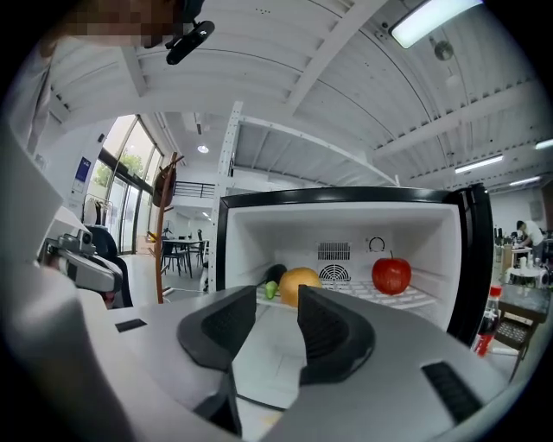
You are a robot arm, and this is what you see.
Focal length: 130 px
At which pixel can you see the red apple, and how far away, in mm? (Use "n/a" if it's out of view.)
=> <391, 274>, 180 millimeters
